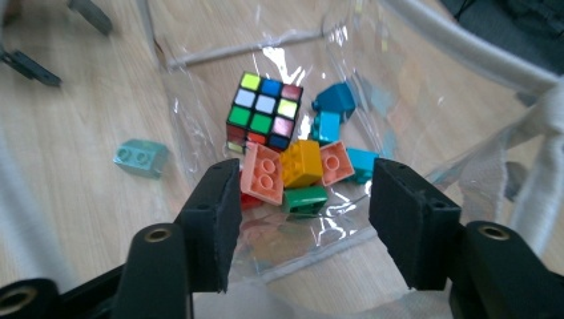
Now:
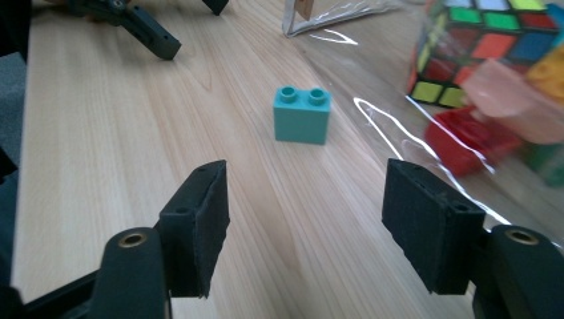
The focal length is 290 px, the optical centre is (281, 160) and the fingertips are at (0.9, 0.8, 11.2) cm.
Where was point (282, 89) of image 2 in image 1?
[119, 150]
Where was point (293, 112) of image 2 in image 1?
[127, 165]
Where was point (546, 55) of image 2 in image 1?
[288, 147]
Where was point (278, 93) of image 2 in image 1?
[118, 150]
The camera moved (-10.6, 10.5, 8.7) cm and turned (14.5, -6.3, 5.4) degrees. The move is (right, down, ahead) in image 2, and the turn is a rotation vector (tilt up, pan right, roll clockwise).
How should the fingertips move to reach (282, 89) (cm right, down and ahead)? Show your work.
In image 1: (119, 150)
Lens distortion: small
Without the rotation = (119, 150) rotated by (-14.5, 6.3, -5.4) degrees = (158, 237)
Shift in y = 237 - 89 = 148 px
Pixels from centre = 237 - 160 = 77 px
Depth = (focal length * move down - pixels from centre * move ahead) / shift = (290 * 10.5 - 77 * 8.7) / 148 = (3045 - 669.9) / 148 = 2375.1 / 148 = 16.0 cm
Right of the camera = (x - centre x) * depth / focal length = (282 - 281) * 16.0 / 290 = 0.1 cm
Down from the camera = (y - centre y) * depth / focal length = (89 - 160) * 16.0 / 290 = -3.9 cm
Offset = (right, down, depth) - fingertips = (0.1, -3.9, 16.0) - (0.9, 0.8, 11.2) = (-0.8, -4.7, 4.8) cm
Would closing now pinch that exact spot? no
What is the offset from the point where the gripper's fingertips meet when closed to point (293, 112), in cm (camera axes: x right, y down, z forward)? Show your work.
In image 1: (127, 165)
Lens distortion: small
Without the rotation = (127, 165) rotated by (-14.5, 6.3, -5.4) degrees = (165, 251)
Shift in y = 251 - 112 = 139 px
Pixels from centre = 251 - 160 = 91 px
Depth = (focal length * move down - pixels from centre * move ahead) / shift = (290 * 10.5 - 91 * 8.7) / 139 = (3045 - 791.7) / 139 = 2253.3 / 139 = 16.2 cm
Right of the camera = (x - centre x) * depth / focal length = (293 - 281) * 16.2 / 290 = 0.7 cm
Down from the camera = (y - centre y) * depth / focal length = (112 - 160) * 16.2 / 290 = -2.7 cm
Offset = (right, down, depth) - fingertips = (0.7, -2.7, 16.2) - (0.9, 0.8, 11.2) = (-0.2, -3.5, 5.0) cm
Would closing now pinch that exact spot? no
